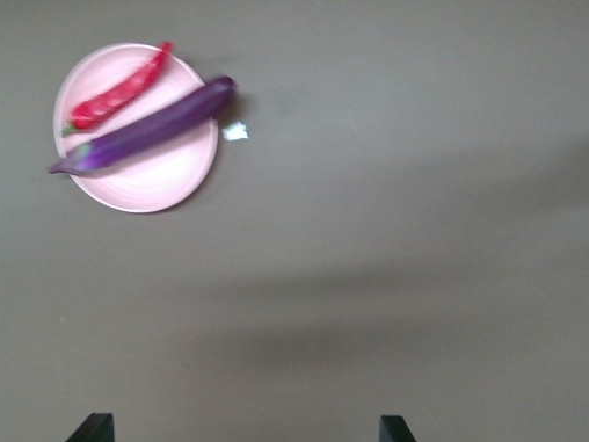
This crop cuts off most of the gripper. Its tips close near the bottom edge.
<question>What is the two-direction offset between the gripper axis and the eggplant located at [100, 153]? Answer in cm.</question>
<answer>19.6 centimeters left; 14.7 centimeters up</answer>
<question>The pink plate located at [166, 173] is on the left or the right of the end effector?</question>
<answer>left</answer>
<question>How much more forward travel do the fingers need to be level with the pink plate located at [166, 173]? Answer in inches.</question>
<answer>~16.2 inches</answer>
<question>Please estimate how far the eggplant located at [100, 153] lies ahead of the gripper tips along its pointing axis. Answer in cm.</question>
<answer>~37.0 centimeters</answer>
